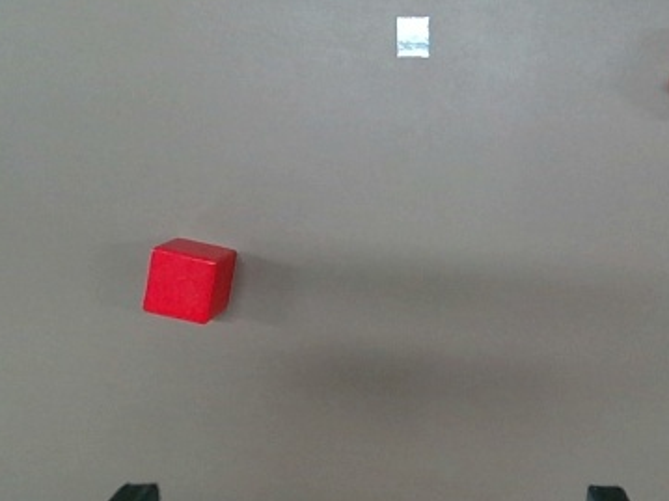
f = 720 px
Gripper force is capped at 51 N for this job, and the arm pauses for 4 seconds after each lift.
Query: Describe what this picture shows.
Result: A red cube sits on a plain grey surface, with a small bright white patch near the top and dark gripper tips at the bottom edge.
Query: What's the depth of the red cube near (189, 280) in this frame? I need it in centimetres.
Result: About 54.4cm
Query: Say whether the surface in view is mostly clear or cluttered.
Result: Mostly clear
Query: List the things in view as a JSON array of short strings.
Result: ["red cube", "grey surface", "small bright white patch", "dark gripper tips", "tiny bit of something red at the right edge"]
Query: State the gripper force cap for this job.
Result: The gripper force is capped at 51 N.
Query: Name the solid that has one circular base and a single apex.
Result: A cone
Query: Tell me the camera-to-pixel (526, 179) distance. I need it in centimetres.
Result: About 54.1cm
